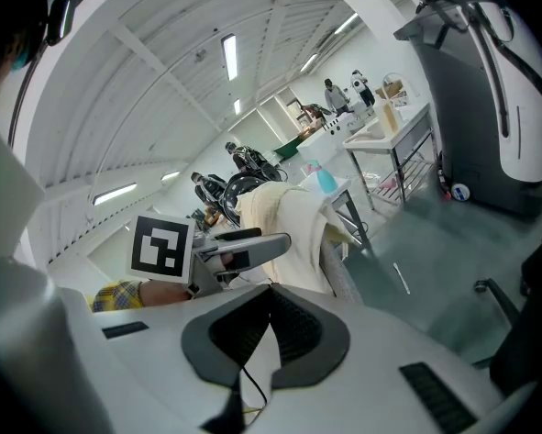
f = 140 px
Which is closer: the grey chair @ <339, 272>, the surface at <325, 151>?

the grey chair @ <339, 272>

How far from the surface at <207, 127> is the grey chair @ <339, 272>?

514.3 centimeters

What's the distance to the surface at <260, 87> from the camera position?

357.2 centimeters

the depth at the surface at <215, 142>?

445.8 centimeters

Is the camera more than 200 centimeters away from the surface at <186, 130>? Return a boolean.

true

